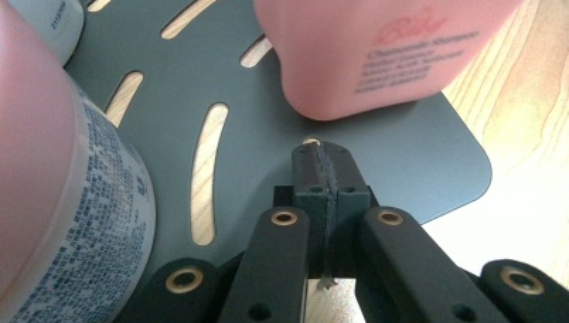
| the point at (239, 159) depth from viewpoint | 0.117 m |
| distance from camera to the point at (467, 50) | 0.093 m |
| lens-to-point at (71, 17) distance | 0.128 m |
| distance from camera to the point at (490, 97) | 0.133 m |
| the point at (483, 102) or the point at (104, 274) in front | the point at (104, 274) |
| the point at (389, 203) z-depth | 0.111 m |
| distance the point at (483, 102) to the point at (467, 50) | 0.050 m |
